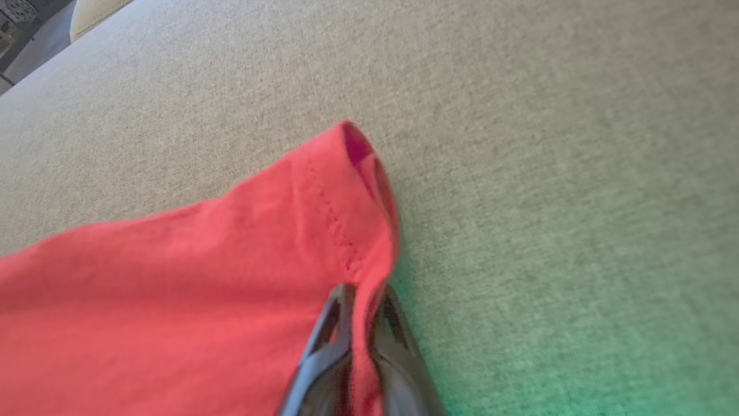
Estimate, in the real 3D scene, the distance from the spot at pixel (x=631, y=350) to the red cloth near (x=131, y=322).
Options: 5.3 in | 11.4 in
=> 5.3 in
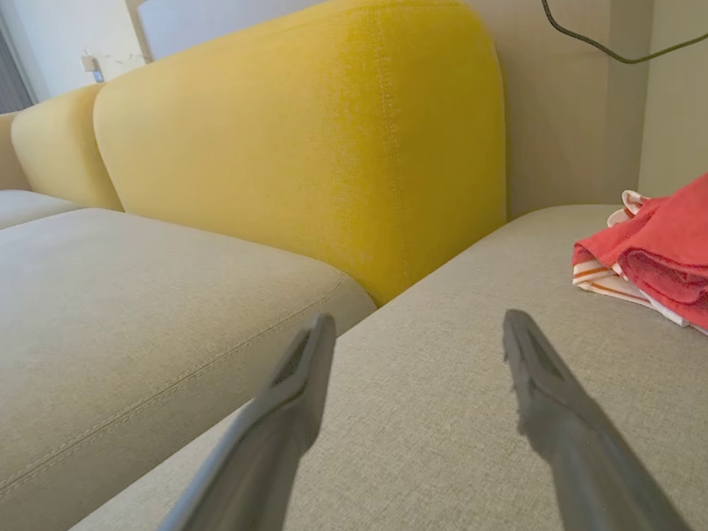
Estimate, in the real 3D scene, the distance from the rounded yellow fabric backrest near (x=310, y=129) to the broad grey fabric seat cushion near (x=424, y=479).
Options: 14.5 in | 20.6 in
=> 20.6 in
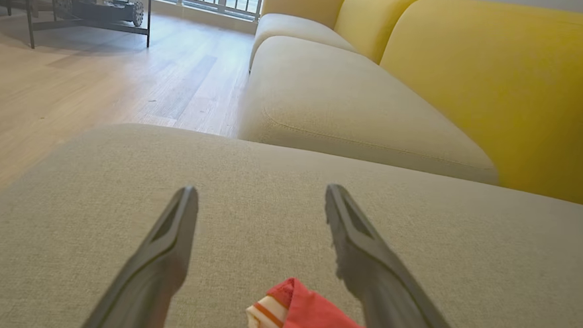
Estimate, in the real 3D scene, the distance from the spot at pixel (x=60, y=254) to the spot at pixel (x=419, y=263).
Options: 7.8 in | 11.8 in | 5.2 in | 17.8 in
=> 11.8 in
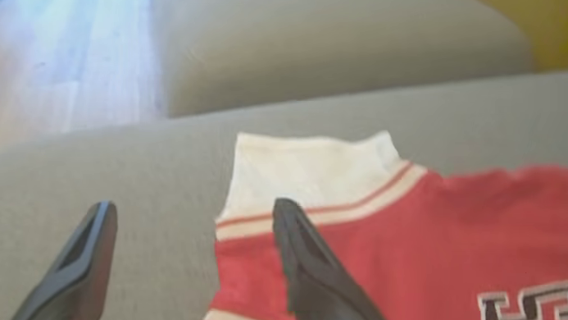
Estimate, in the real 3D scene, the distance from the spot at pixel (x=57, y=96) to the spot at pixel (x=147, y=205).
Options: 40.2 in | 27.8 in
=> 40.2 in
